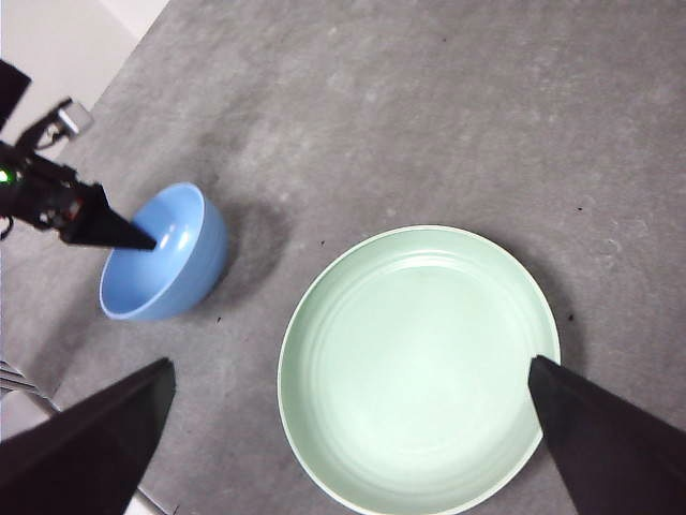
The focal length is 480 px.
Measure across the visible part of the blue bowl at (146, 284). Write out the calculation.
Actual size ≈ 12.0 cm
Edge pixels: (130, 319), (207, 199)
Apparent size = √((207 - 130)² + (319 - 199)²) = 143 px
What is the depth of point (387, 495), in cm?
31.4
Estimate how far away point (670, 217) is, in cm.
31.6
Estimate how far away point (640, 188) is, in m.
0.33
